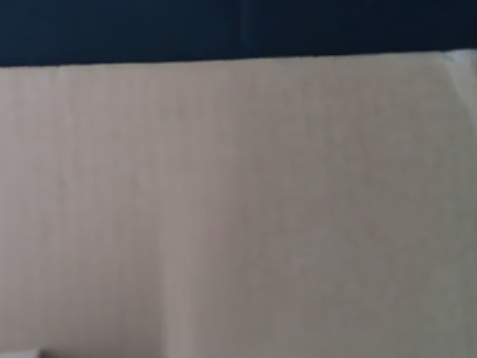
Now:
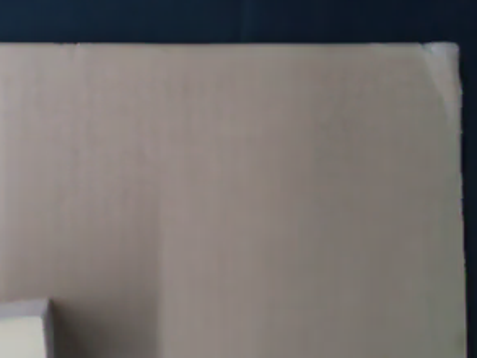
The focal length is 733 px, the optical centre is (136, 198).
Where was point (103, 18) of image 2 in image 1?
[87, 34]
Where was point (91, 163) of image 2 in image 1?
[80, 196]
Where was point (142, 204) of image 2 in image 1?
[139, 239]
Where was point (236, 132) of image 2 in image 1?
[241, 154]
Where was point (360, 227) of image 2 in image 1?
[384, 254]
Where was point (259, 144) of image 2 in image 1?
[267, 166]
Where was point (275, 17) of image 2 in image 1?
[278, 26]
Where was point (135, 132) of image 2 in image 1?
[128, 159]
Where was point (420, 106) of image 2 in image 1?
[443, 118]
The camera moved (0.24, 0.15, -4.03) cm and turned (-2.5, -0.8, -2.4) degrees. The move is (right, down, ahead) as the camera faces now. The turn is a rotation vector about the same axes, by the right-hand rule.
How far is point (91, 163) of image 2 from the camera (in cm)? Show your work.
Same point in image 1: (80, 196)
Lens distortion: small
With the camera's turn undone = (80, 196) rotated by (2.5, 0.8, 2.4) degrees = (91, 162)
Disparity in y = 162 - 163 = -1 px, too small to triangulate
Depth by eye ≈ 36.4 cm
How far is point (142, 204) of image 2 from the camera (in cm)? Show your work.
Same point in image 1: (139, 239)
Lens distortion: small
With the camera's turn undone = (139, 239) rotated by (2.5, 0.8, 2.4) degrees = (148, 207)
Disparity in x = 148 - 142 = 6 px, too small to triangulate
Depth by eye ≈ 36.4 cm
